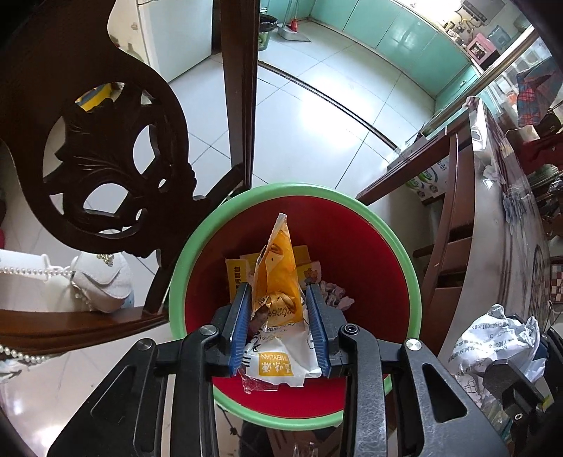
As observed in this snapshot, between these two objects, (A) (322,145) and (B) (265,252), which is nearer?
(B) (265,252)

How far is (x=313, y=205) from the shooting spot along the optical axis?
221mm

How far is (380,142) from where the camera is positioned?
3.748 feet

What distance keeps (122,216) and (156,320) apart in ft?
0.696

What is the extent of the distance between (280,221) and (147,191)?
16.2 cm

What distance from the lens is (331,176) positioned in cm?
100.1

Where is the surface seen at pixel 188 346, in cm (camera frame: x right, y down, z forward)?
(-3.2, 4.2, 6.6)

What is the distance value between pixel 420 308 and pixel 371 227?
0.345ft

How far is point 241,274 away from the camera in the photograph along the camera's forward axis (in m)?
0.278

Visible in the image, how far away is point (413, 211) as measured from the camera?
106.0 centimetres

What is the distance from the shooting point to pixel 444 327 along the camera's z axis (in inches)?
6.60

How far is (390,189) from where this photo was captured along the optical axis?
0.769 metres

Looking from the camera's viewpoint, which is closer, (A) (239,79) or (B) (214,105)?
(A) (239,79)

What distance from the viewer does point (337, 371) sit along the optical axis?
0.210ft

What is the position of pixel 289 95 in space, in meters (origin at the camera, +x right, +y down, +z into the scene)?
(0.070, -0.803, 1.098)

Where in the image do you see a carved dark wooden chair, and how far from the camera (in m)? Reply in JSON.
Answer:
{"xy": [106, 169], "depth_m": 0.126}

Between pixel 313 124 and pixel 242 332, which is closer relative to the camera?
pixel 242 332

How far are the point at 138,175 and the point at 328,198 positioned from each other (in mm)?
187
